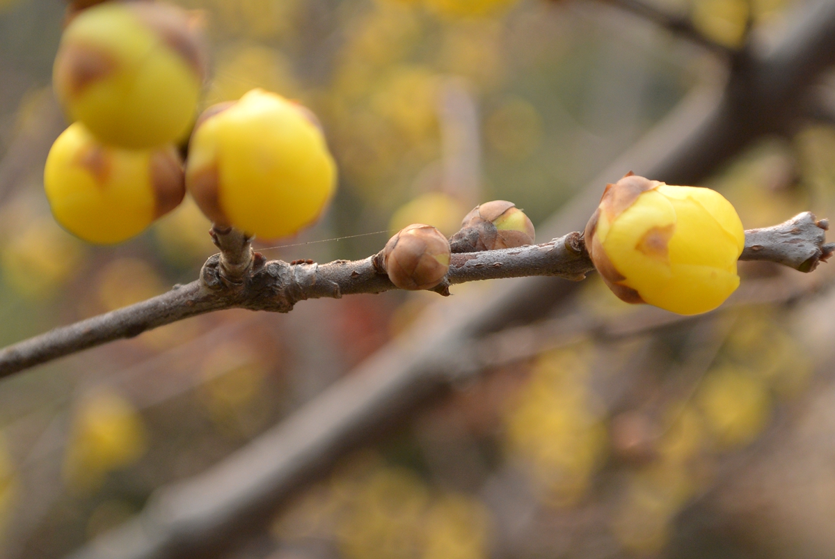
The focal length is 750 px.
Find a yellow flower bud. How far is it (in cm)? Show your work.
Location: (665, 245)
Edges: (592, 218), (735, 270)
Apparent size = √((735 − 592)² + (270 − 218)²) = 152 px
Physical size ≈ 1.1 cm
Distance = focal length × physical size ÷ apparent size = 750 × 1.1 ÷ 152 = 5.4 cm
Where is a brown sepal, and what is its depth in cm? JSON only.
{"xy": [167, 179], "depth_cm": 5.2}
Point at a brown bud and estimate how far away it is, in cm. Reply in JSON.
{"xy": [493, 228], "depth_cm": 6.7}
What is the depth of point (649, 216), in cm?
5.6
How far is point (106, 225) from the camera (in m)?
0.054
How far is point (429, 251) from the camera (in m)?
0.058
